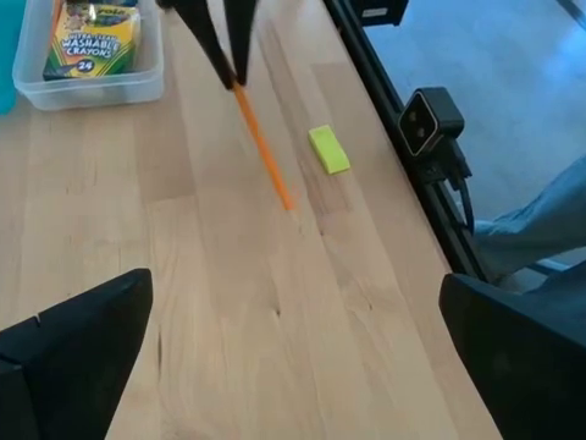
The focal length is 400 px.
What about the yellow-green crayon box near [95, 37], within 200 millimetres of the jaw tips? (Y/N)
N
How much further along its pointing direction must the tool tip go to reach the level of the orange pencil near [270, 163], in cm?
25.4
